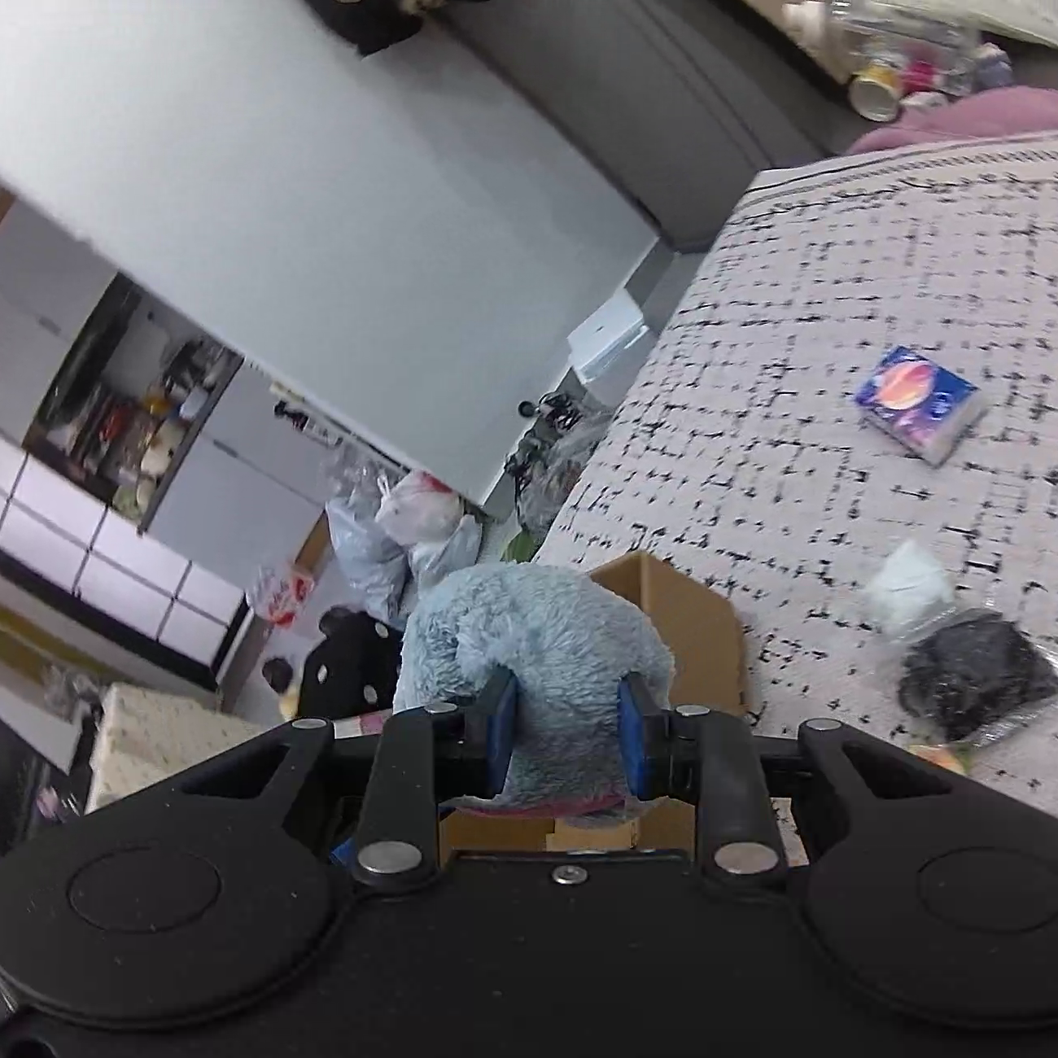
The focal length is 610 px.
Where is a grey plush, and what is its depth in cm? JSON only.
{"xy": [567, 637], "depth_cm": 13.7}
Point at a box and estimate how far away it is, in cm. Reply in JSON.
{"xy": [694, 618], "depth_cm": 29.3}
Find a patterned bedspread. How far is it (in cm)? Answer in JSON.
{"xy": [1042, 266], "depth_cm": 26.6}
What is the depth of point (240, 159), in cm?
98.3
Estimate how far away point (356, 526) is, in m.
1.52
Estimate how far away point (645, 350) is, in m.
1.26
